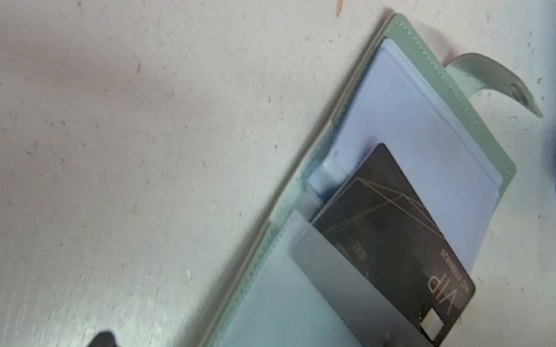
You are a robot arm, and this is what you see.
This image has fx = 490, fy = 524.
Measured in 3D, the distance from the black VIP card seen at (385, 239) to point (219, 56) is 9.4 centimeters.
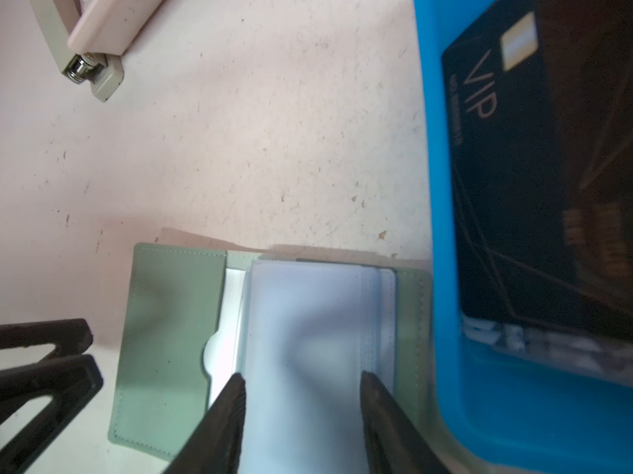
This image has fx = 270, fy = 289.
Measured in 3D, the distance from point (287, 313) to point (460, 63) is 11.0 centimeters.
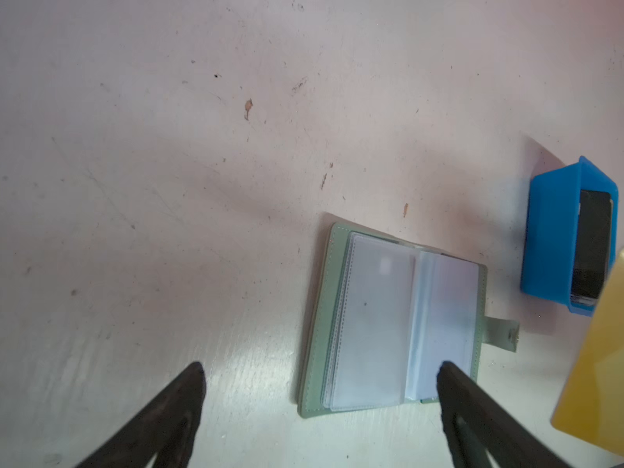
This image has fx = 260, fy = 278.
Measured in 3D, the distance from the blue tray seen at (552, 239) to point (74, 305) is 33.9 centimeters.
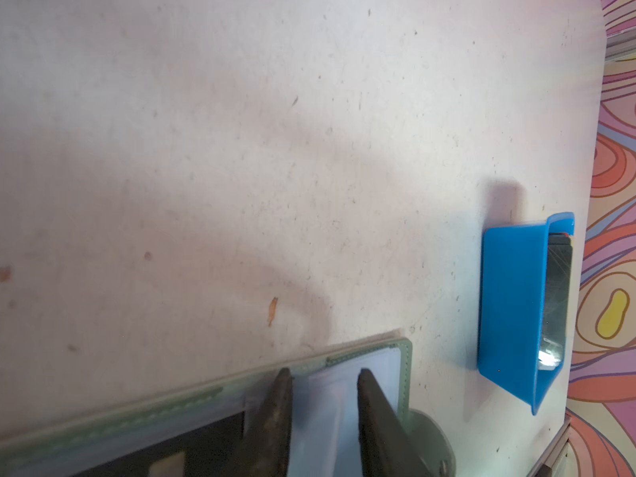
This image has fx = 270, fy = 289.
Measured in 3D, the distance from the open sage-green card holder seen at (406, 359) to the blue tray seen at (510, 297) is 9.8 centimeters.
